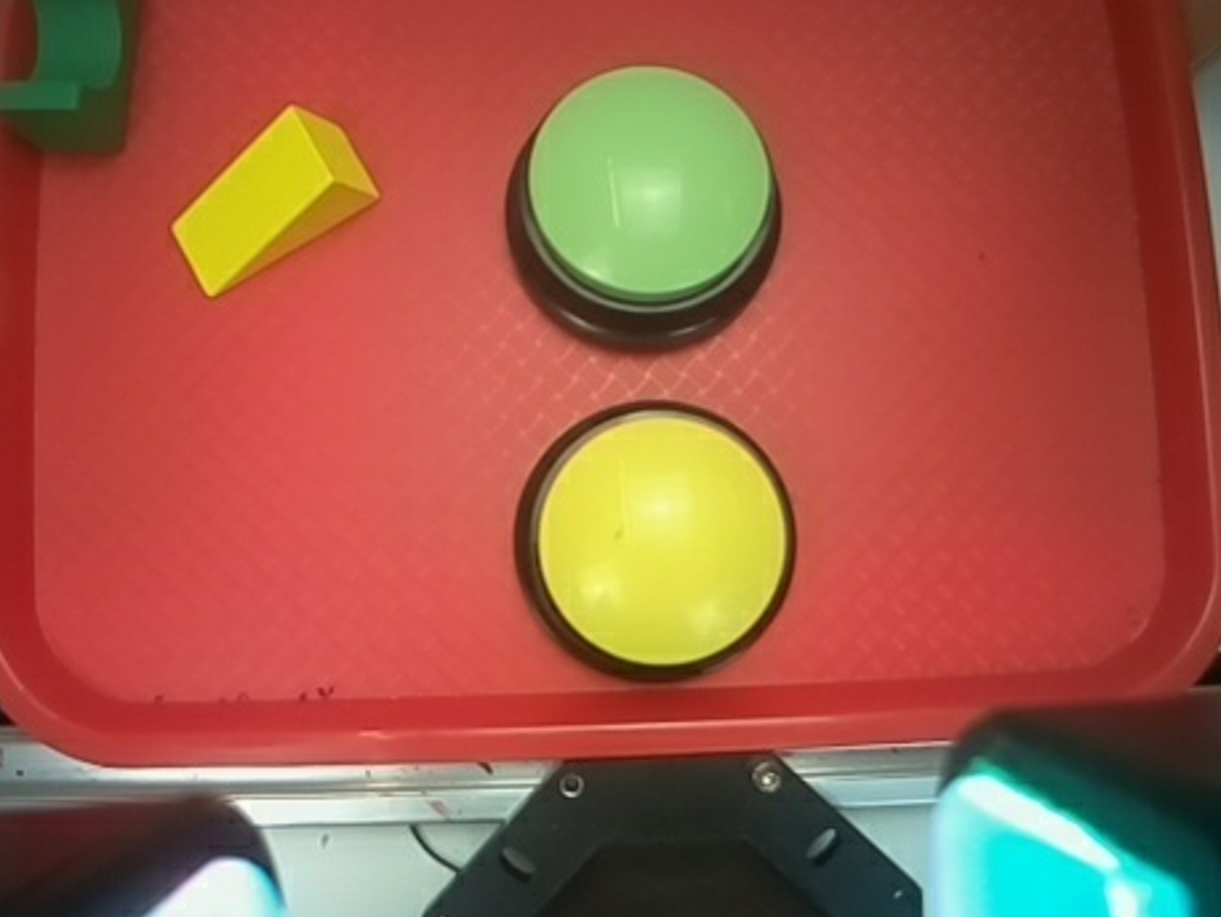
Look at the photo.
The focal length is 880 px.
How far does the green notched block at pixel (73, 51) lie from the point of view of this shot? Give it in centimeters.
28.3 cm
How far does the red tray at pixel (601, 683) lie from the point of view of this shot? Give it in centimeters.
28.6 cm
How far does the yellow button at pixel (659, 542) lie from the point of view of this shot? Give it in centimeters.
25.1 cm
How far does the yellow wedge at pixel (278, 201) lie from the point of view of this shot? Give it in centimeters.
27.8 cm
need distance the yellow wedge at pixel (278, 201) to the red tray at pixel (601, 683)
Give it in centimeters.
18.7 cm
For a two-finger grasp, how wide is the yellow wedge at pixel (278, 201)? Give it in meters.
0.035 m
